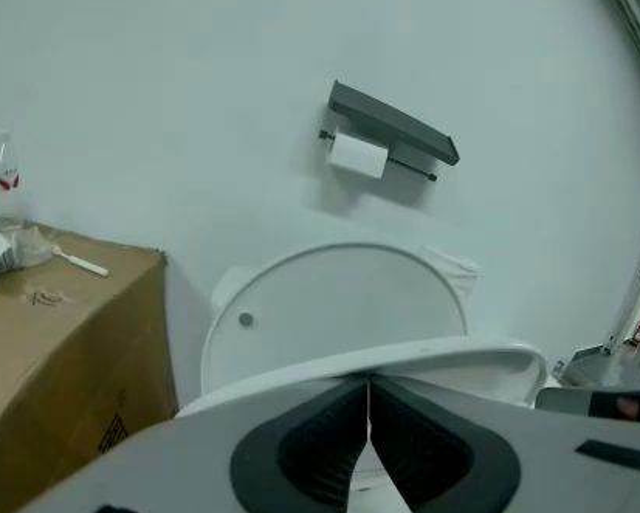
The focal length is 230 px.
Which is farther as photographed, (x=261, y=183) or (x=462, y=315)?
(x=261, y=183)

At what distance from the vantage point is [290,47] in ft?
1.26

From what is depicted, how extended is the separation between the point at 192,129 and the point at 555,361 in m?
1.98

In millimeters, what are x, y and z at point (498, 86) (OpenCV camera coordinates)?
(455, -469, 431)

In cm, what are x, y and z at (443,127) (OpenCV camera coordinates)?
(28.4, -31.2, 46.6)

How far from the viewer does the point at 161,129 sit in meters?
0.41

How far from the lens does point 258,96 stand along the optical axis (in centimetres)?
41.6

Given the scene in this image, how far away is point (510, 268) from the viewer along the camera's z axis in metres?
0.63

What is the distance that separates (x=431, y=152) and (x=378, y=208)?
16.9 cm

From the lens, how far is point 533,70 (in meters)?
0.41

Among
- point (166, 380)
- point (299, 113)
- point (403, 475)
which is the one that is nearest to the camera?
point (403, 475)

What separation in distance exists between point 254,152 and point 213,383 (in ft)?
1.33

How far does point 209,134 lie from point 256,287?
37.0 centimetres

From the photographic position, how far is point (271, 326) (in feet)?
0.80

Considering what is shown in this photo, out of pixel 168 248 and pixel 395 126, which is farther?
pixel 168 248

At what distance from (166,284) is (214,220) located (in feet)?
0.64

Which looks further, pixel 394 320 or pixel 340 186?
pixel 340 186

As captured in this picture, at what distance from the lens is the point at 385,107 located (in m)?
0.41

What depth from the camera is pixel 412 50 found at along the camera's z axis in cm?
39.9

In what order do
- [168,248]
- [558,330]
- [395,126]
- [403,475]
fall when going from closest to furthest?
[403,475] < [395,126] < [168,248] < [558,330]

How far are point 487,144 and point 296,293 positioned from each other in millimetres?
619

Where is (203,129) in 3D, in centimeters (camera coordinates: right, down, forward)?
(-23.8, -24.9, 42.4)

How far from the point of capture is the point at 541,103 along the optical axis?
44.9 centimetres
